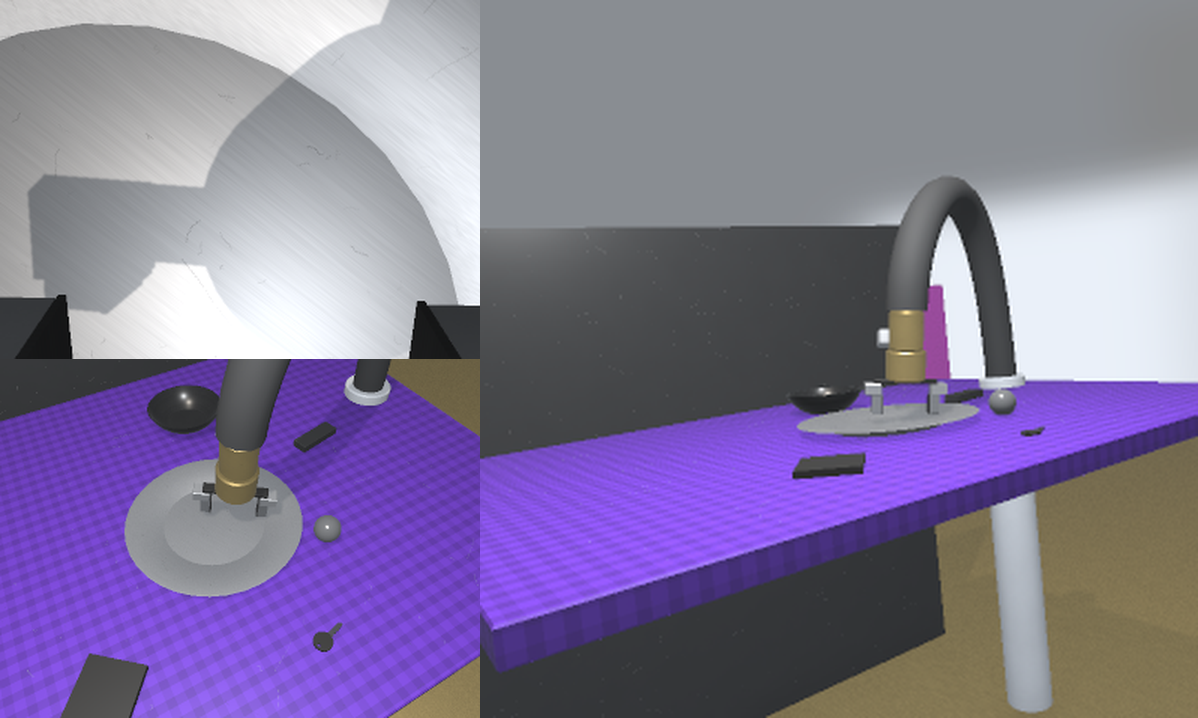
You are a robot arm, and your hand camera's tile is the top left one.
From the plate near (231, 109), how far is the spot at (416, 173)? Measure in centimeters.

3.9 cm.

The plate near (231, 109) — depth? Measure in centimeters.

10.8 cm.

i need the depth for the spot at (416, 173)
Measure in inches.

4.2 in.

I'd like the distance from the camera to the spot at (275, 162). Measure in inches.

4.3 in.

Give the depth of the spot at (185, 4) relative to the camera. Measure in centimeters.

10.3 cm.

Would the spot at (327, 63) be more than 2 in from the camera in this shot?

Yes.

